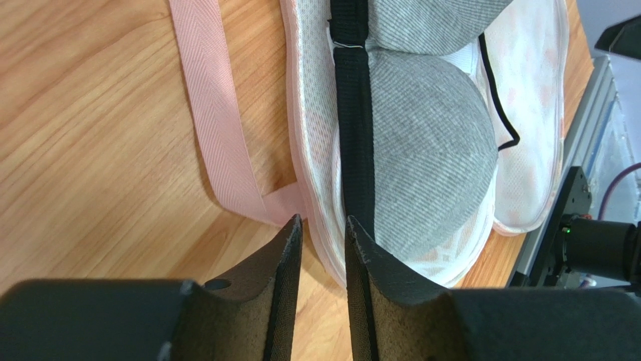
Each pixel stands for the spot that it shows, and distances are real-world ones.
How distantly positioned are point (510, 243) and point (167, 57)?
0.341 metres

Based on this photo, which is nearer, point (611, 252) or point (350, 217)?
point (350, 217)

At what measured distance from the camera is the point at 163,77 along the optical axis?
5.48 inches

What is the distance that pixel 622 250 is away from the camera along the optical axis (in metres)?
0.327

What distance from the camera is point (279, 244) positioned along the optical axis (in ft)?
0.352

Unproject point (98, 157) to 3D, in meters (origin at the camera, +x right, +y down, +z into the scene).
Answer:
(-0.089, -0.010, 0.127)

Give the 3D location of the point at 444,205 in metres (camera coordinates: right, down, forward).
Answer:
(0.069, 0.012, 0.186)

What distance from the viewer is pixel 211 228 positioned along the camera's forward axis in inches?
6.03

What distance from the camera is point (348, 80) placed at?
0.537 feet

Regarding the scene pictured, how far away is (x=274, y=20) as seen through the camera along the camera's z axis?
16.9cm

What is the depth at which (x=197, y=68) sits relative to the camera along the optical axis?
5.51 inches

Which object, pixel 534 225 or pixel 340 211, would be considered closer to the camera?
pixel 340 211

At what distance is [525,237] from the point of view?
351mm

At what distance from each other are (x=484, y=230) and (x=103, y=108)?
24.4 centimetres

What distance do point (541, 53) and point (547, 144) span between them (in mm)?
101

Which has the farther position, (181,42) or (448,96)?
(448,96)

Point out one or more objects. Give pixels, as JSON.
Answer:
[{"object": "black band", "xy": [353, 135]}]

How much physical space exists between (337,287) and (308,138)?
0.313 ft
